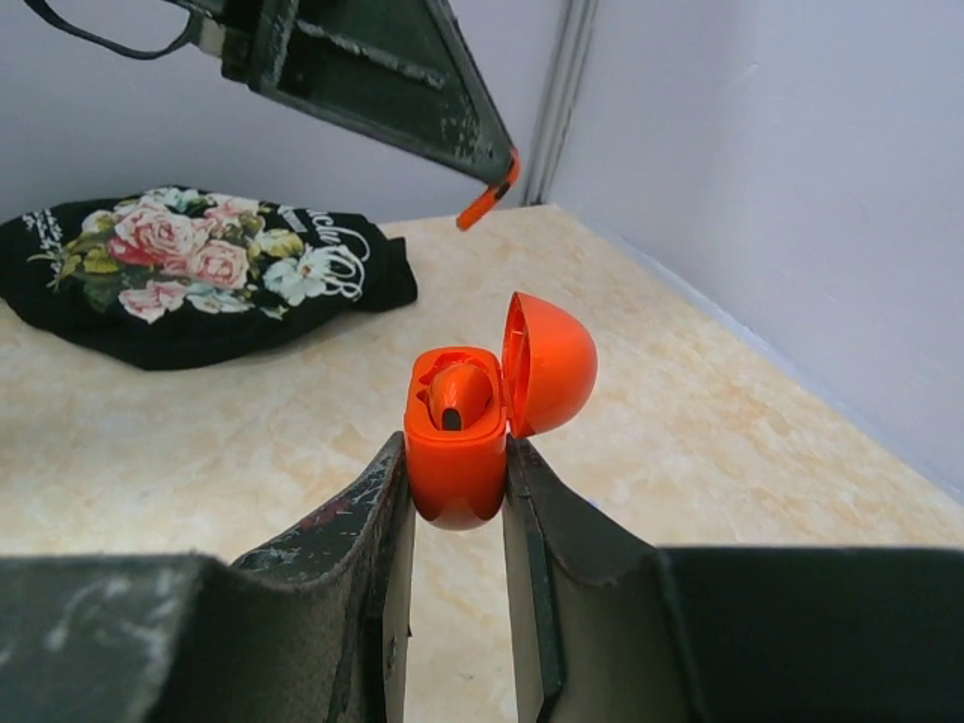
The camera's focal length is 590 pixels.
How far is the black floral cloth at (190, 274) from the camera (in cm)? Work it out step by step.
Real span ≈ 36.2 cm
Edge pixels: (10, 306), (402, 238)
Span in pixels = sqrt((402 - 10)^2 + (306 - 238)^2) = 398 px
Distance = focal length * real span / span in pixels = 590 * 36.2 / 398 = 53.7 cm
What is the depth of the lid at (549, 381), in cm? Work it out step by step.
Real span ≈ 2.7 cm
Edge pixels: (549, 303), (549, 430)
Span in pixels = 430 - 303 = 127 px
Distance = focal length * real span / span in pixels = 590 * 2.7 / 127 = 12.5 cm
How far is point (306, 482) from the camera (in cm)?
41.9
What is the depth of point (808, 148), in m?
0.583
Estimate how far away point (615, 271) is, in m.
0.748
